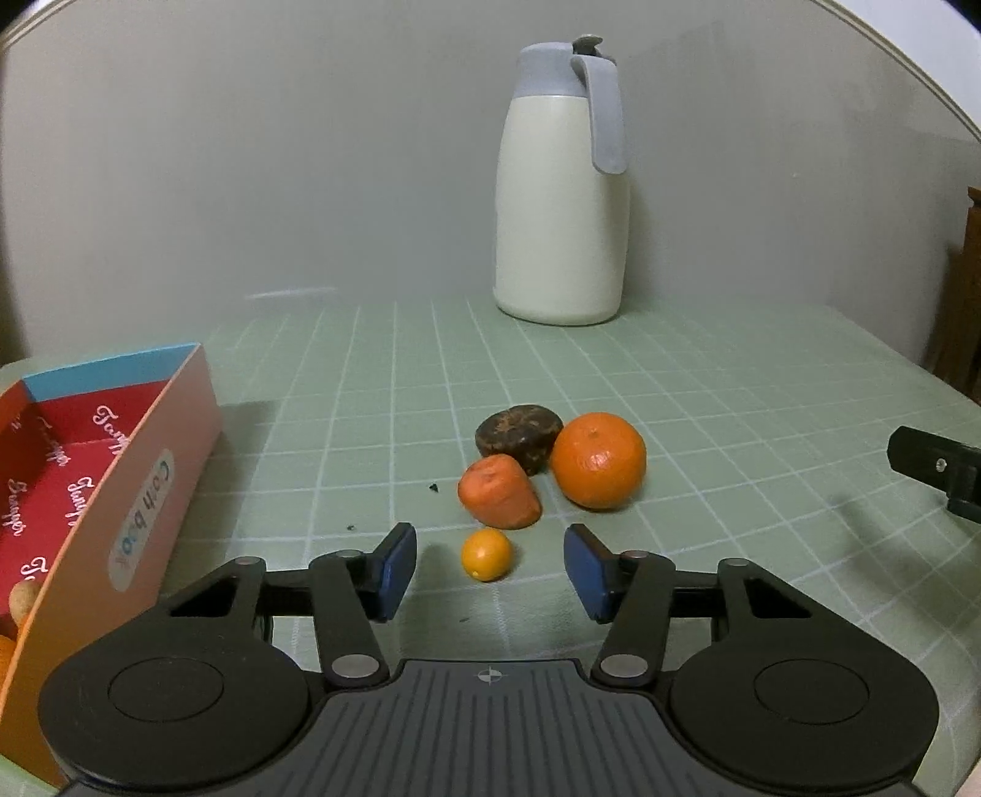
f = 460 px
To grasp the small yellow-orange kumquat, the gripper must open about 21 millimeters.
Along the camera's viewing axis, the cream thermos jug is 351 millimeters out.
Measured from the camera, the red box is 130 millimeters away.
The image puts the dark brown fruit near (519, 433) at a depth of 213 millimeters.
